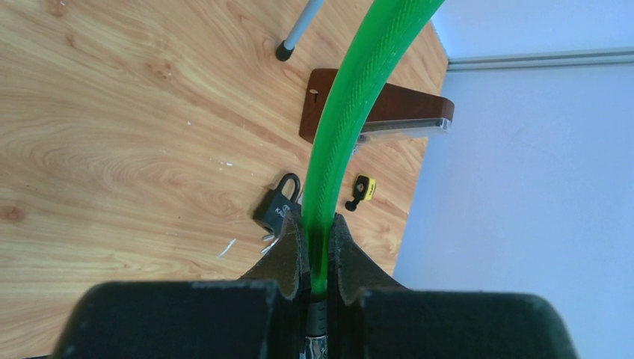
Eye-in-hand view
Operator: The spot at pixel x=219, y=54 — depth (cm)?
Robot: ~35.7cm
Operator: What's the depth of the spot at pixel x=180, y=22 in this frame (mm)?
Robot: ~318mm
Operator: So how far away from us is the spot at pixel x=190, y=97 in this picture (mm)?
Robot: ~339mm
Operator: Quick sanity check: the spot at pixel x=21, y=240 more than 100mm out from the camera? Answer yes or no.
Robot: yes
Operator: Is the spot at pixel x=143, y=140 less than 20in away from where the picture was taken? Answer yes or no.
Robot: yes
